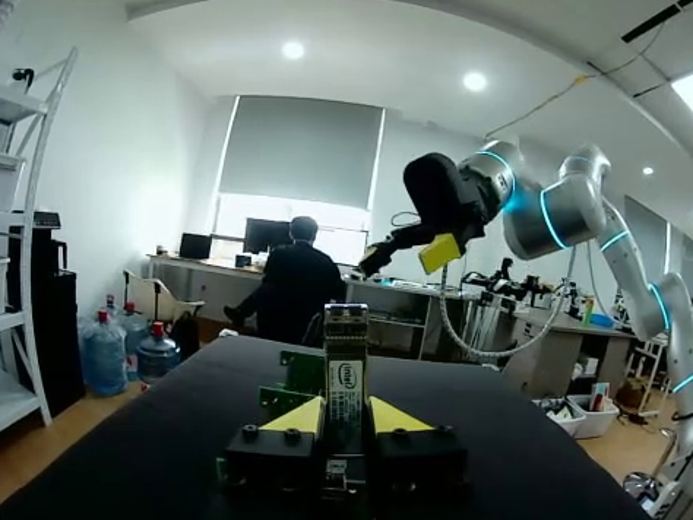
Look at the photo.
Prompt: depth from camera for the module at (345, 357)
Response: 3.8 in

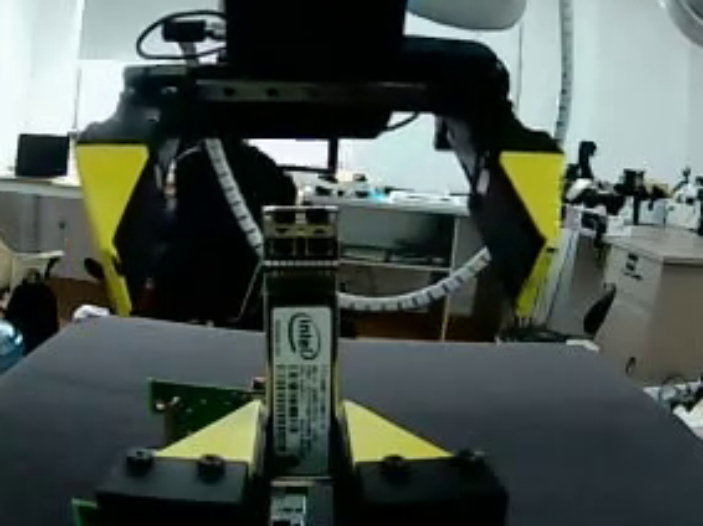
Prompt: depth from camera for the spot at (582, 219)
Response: 85.9 in

